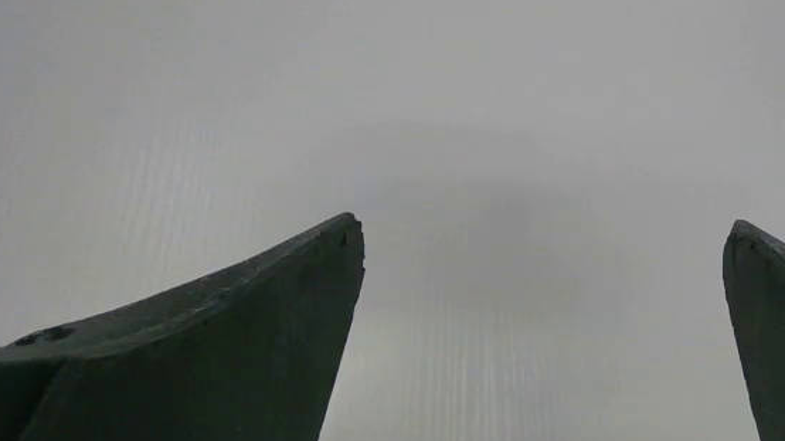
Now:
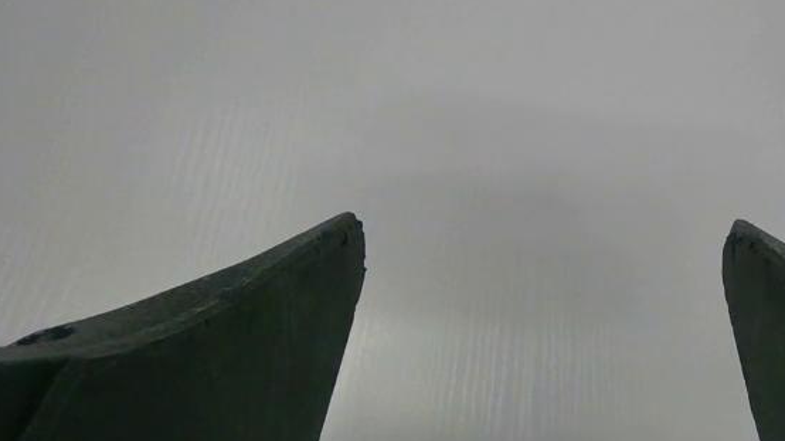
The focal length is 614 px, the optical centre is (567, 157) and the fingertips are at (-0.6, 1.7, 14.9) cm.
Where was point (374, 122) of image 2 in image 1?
[325, 140]
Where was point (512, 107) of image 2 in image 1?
[461, 116]
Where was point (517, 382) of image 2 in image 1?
[490, 381]
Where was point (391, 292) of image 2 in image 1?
[364, 301]
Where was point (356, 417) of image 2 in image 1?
[337, 420]
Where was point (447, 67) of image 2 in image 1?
[393, 82]
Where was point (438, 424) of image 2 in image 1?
[416, 424]
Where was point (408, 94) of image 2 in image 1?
[357, 110]
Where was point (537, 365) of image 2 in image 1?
[507, 364]
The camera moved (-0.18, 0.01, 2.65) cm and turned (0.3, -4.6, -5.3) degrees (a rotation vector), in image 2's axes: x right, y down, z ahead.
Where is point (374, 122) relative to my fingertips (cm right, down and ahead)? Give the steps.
Match in image 1: (325, 140)
Lens distortion: small
Corrected for the turn = (325, 140) rotated by (-0.3, 4.6, 5.3) degrees = (383, 124)
Parallax in x = 383 - 374 = 9 px, too small to triangulate
Depth: about 35.5 cm
Right of the camera = (x - centre x) * depth / focal length = (374 - 567) * 35.5 / 614 = -11.2 cm
Down from the camera = (y - centre y) * depth / focal length = (122 - 157) * 35.5 / 614 = -2.0 cm
Offset = (right, down, depth) - fingertips = (-11.2, -2.0, 35.5) - (-0.6, 1.7, 14.9) = (-10.6, -3.7, 20.6) cm
If I closed now, would that point be between the fingertips? no
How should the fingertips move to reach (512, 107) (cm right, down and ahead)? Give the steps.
Match in image 1: (461, 116)
Lens distortion: small
Corrected for the turn = (461, 116) rotated by (-0.3, 4.6, 5.3) degrees = (515, 112)
Parallax in y = 112 - 107 = 5 px, too small to triangulate
Depth: about 38.4 cm
Right of the camera = (x - centre x) * depth / focal length = (512 - 567) * 38.4 / 614 = -3.4 cm
Down from the camera = (y - centre y) * depth / focal length = (107 - 157) * 38.4 / 614 = -3.1 cm
Offset = (right, down, depth) - fingertips = (-3.4, -3.1, 38.4) - (-0.6, 1.7, 14.9) = (-2.8, -4.8, 23.5) cm
If I closed now, would that point be between the fingertips? no
